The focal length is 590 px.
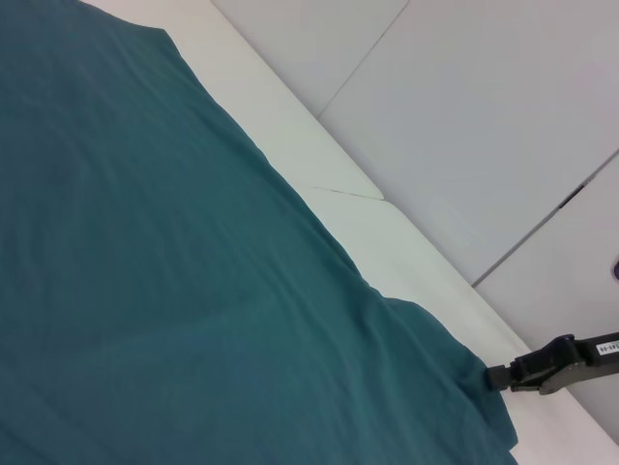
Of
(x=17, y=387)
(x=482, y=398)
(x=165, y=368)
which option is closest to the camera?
(x=17, y=387)

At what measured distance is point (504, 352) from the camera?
724 mm

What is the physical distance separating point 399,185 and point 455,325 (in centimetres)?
29.5

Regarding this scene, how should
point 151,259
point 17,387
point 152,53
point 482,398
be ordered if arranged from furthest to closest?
point 152,53 → point 482,398 → point 151,259 → point 17,387

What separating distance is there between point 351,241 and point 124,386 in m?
0.400

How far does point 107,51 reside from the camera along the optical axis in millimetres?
589

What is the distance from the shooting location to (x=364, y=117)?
3.079 feet

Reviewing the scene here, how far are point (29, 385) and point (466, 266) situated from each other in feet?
2.285

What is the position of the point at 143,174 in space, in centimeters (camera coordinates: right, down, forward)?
(-12.3, -4.8, 45.8)

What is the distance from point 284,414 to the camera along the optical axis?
0.357 meters

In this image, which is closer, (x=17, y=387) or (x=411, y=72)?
(x=17, y=387)

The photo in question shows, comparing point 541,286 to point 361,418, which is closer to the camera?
point 361,418

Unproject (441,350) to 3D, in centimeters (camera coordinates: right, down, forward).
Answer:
(13.0, 10.7, 55.6)

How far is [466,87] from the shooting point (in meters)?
0.850

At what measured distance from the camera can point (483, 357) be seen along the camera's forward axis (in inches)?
25.81

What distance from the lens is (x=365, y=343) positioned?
1.603 ft

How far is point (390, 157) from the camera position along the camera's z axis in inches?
36.01

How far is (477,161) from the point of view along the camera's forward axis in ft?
2.768

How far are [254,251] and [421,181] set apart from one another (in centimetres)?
47.1

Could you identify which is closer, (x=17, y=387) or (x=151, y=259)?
(x=17, y=387)

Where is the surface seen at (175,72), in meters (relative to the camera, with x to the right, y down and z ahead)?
(-0.144, -0.186, 0.671)

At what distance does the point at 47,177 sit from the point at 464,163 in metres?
0.623

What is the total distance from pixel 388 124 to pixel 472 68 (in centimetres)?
14.5
